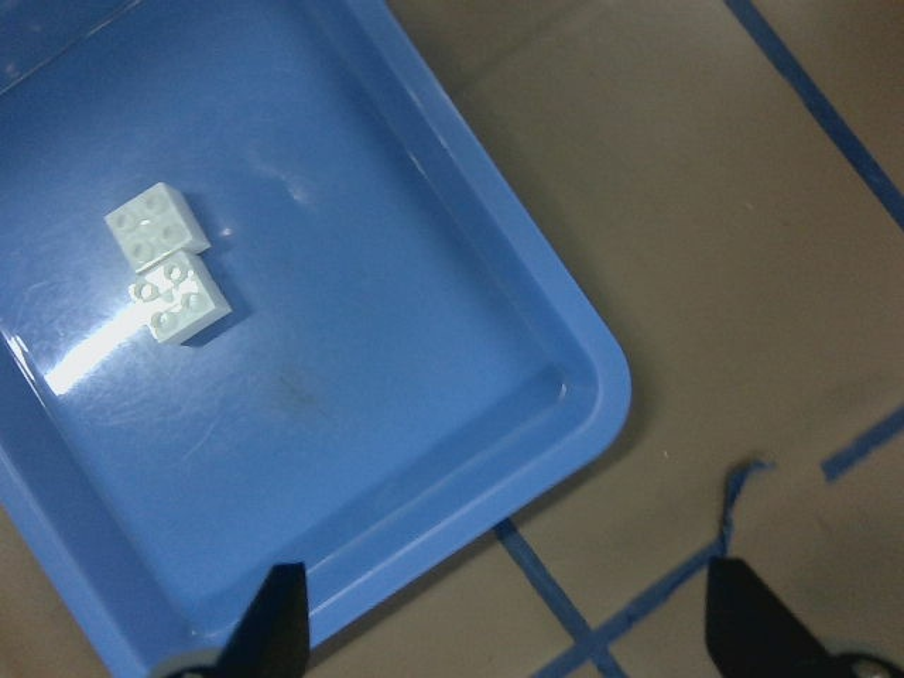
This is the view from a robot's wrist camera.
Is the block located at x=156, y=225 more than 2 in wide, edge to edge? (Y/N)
N.

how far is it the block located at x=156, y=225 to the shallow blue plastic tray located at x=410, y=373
5.3 in.

